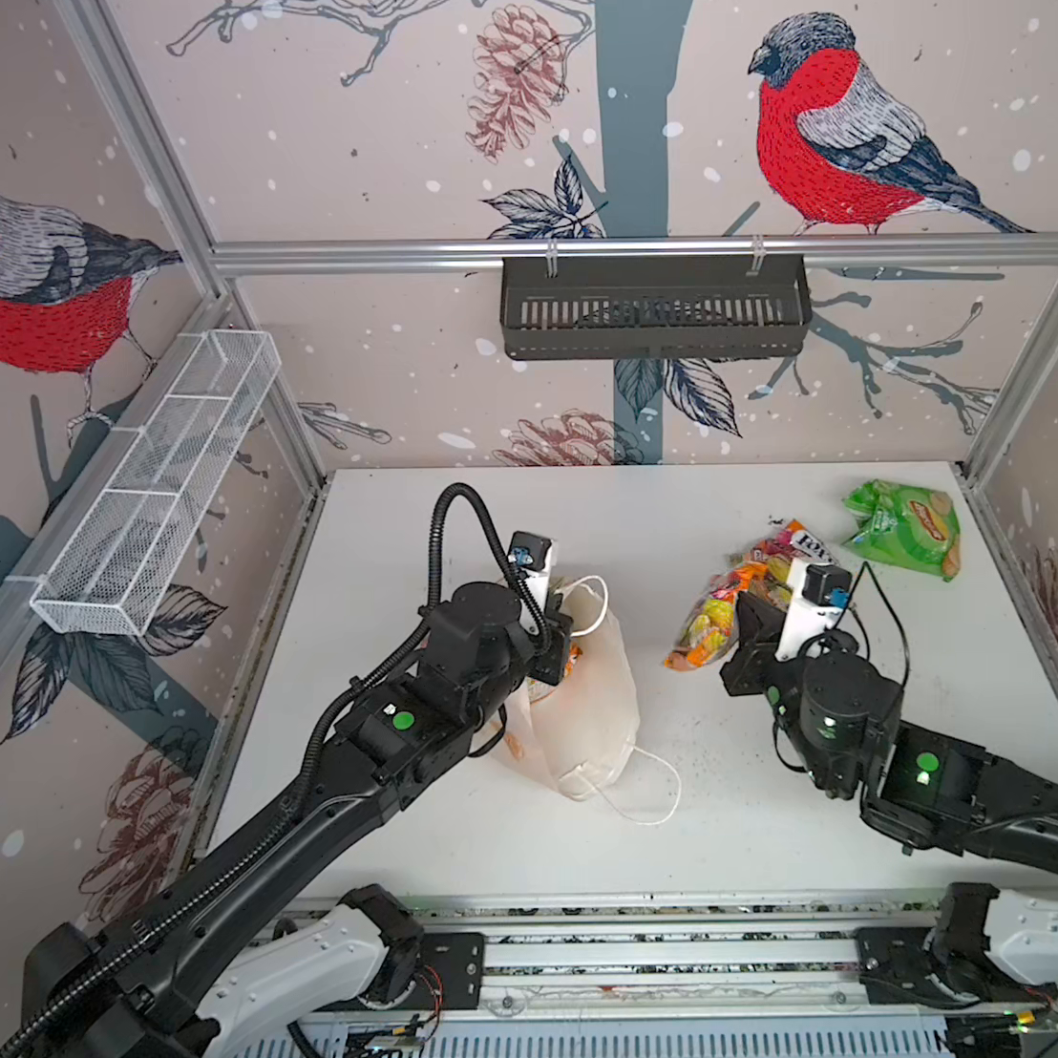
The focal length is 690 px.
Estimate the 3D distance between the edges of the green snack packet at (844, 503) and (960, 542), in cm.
18.1
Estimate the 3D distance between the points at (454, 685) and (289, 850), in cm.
15.2
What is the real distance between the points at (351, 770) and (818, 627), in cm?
38.5
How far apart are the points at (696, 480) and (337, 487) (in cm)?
63.8
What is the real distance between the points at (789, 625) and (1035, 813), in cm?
21.8
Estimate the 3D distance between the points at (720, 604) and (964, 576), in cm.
59.8
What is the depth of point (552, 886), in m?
0.809
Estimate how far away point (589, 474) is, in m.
1.249
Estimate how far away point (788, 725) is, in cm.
59.0
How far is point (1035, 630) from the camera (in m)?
1.061
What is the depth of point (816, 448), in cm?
125.3
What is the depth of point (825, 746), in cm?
52.8
